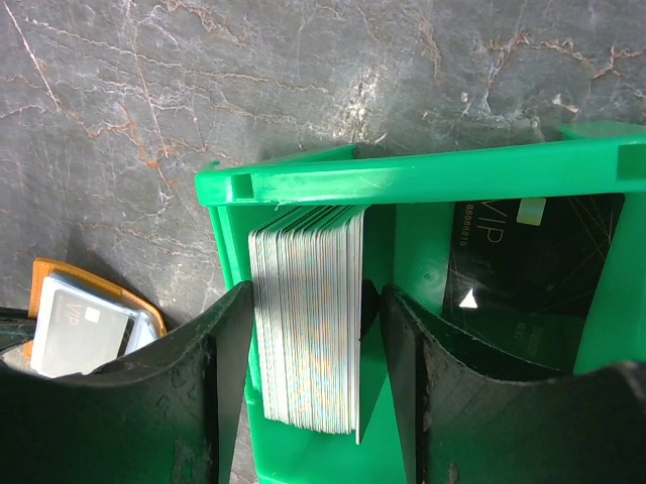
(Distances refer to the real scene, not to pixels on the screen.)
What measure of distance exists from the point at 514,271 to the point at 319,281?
0.083 m

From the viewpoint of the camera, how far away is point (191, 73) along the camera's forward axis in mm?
198

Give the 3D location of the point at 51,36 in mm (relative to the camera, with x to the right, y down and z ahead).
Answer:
(-158, -122, 230)

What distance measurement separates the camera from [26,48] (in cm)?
24.2

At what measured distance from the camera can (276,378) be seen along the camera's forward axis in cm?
14.3

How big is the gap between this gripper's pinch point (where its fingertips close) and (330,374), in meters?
0.031

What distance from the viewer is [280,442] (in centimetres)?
15.4

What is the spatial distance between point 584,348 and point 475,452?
0.114 m

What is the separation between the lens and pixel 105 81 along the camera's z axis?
8.80 inches

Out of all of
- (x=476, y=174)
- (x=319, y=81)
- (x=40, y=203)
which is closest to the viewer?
(x=476, y=174)

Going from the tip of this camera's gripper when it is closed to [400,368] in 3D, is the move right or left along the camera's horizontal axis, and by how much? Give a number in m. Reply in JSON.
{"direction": "right", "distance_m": 0.025}

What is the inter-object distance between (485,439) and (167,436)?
0.051 metres

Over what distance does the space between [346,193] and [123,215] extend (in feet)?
0.668

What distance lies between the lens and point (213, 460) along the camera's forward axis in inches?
3.69

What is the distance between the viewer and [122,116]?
0.226 meters

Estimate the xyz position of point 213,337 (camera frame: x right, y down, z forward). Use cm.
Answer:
(-2.6, 2.3, 9.5)

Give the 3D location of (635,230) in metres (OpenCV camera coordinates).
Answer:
(0.099, -0.004, 0.123)

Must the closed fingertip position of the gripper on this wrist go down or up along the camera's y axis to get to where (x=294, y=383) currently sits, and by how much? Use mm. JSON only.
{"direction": "down", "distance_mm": 33}

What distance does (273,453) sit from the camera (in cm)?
15.0

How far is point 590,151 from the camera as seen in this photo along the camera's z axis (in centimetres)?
7.5

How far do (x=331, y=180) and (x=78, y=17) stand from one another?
8.39 inches

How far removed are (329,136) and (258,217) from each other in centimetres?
5.9

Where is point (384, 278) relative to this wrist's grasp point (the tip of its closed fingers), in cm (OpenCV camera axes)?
(2.8, -0.3, 1.5)

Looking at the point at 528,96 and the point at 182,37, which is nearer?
the point at 528,96

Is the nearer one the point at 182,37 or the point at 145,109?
the point at 182,37

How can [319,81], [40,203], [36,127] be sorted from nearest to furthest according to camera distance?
[319,81], [36,127], [40,203]

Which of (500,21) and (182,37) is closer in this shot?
(500,21)
